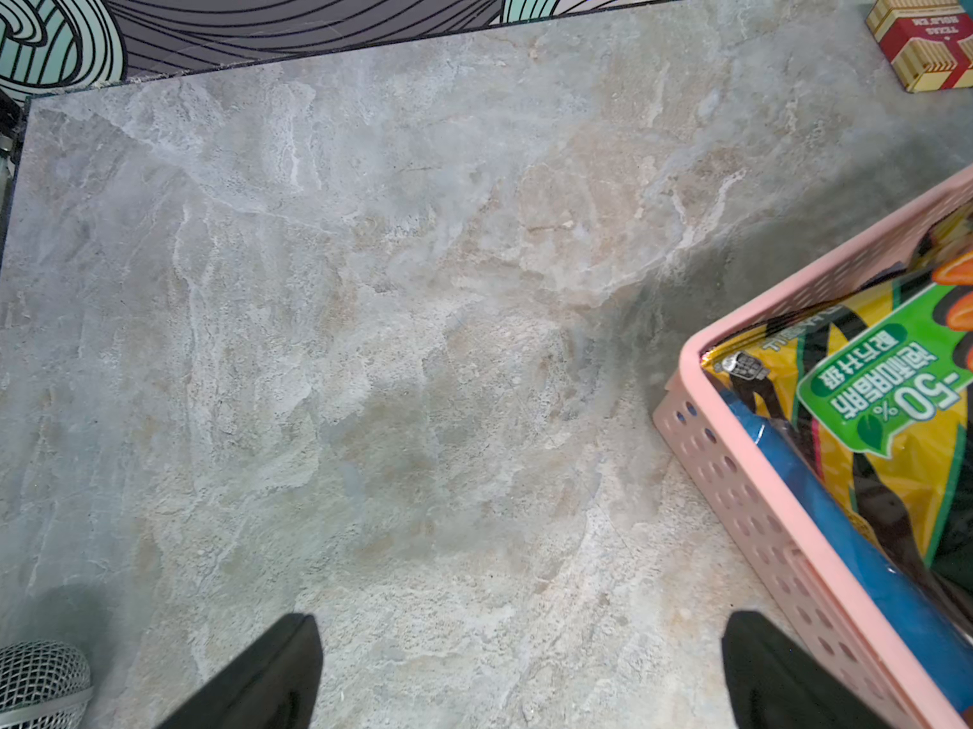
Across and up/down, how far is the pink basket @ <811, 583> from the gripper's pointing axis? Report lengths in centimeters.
Shift 12.0 cm right and 5.9 cm down.
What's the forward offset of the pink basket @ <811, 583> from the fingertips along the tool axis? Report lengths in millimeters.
62 mm or so.
